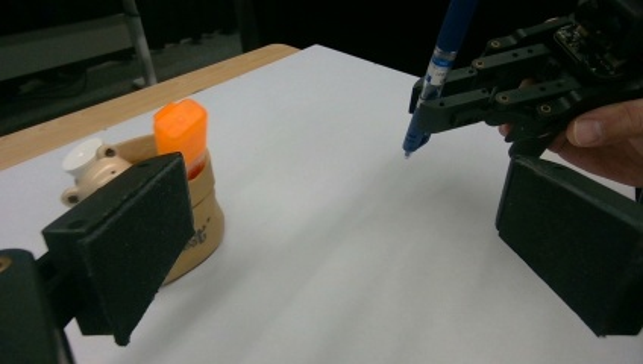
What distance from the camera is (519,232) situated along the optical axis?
0.286 feet

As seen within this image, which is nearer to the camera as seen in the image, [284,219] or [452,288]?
[452,288]

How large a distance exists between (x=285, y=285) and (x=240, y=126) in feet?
0.719

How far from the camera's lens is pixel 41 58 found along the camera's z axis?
1334 mm

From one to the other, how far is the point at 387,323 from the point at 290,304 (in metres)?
0.066

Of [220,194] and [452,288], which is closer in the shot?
[452,288]

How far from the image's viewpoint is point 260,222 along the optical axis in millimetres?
278

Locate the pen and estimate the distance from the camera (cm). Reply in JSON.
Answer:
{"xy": [434, 75], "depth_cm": 18.0}

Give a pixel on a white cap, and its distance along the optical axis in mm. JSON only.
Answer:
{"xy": [90, 163], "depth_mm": 172}

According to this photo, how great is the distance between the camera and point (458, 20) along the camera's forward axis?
0.508 feet

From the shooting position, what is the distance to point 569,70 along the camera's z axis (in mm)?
195

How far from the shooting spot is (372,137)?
1.279 feet

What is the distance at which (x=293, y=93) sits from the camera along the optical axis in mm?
461

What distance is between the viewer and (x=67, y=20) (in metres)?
1.687

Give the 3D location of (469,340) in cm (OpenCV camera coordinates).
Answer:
(9.7, 10.4, 21.2)

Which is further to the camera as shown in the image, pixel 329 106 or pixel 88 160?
pixel 329 106

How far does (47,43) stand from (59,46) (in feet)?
0.141

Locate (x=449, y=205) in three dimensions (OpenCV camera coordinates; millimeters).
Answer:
(122, 23, 309)

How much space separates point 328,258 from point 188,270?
0.102 metres
